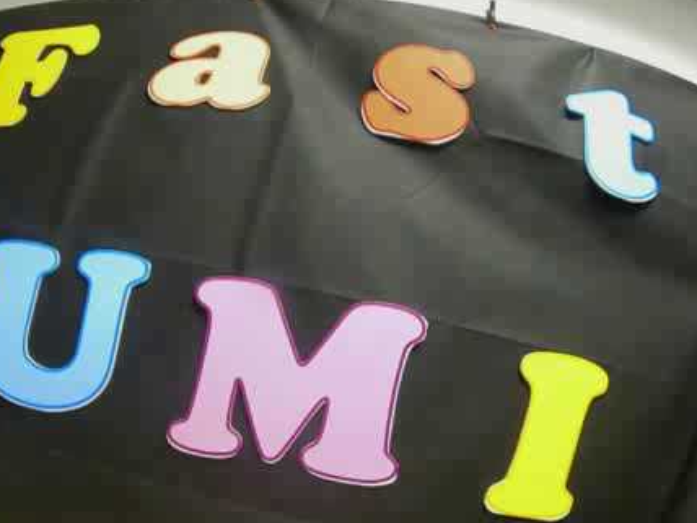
Q1. the spot at pixel 425,492 further from lens than the spot at pixel 673,204
A1. No

Q2. how far away is the spot at pixel 276,442 from the camera in this shot
In centimetres, please. Digits only.
A2. 72.8

Q3. Distance, the spot at pixel 298,178 to the spot at pixel 484,323 in centimetres? Digits only.
A3. 39.3

Q4. What's the as-the-crow-flies distance from the spot at pixel 276,442 to the spot at pixel 673,204 in centimetres? Digits only.
A4. 84.6

